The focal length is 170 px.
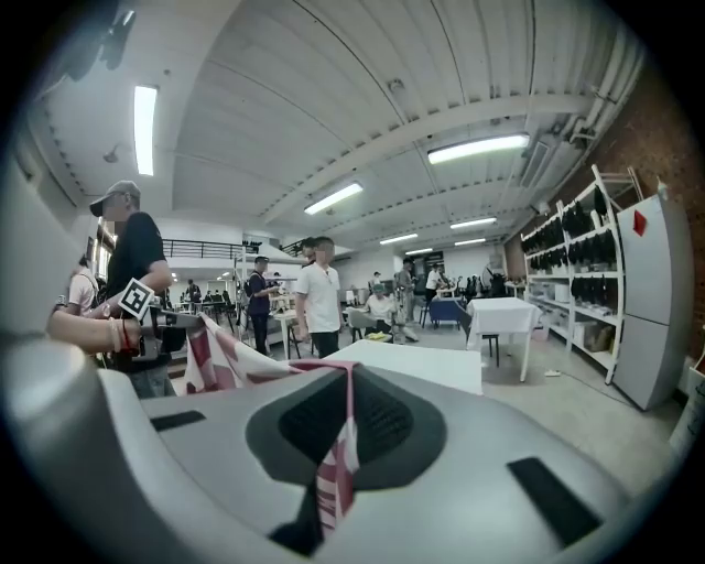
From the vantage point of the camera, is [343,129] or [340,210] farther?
[340,210]

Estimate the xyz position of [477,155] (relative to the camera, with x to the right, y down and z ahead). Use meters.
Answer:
(1.885, -1.968, 1.828)

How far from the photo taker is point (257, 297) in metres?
2.227

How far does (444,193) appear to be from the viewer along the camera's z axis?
2.974 meters

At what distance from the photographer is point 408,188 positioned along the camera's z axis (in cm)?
294.6

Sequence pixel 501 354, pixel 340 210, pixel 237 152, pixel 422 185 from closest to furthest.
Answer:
pixel 237 152 < pixel 501 354 < pixel 422 185 < pixel 340 210

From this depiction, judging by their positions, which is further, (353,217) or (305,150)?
(353,217)

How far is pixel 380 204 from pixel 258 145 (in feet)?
8.894

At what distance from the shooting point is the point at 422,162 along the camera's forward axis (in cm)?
214.8

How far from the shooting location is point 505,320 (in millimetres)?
1220

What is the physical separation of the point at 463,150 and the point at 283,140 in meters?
2.100

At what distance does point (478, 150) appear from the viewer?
1311 mm

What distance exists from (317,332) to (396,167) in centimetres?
264.5

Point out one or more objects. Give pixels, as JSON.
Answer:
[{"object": "tablecloth", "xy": [332, 475]}]

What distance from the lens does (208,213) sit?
2.624 m

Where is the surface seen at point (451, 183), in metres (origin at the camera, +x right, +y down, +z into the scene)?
(1.875, -1.957, 2.696)

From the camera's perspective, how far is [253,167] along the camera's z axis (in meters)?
1.882

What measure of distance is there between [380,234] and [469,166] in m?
3.062
